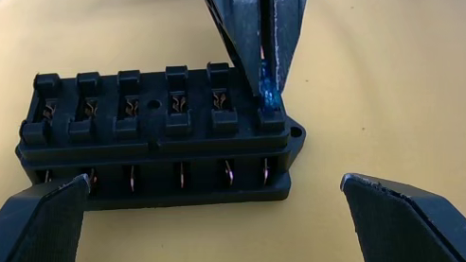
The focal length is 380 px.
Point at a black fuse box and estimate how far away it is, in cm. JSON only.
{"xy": [175, 136], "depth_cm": 12.2}
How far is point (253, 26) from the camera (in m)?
0.113
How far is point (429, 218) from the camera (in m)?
0.068
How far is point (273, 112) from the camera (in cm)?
11.9
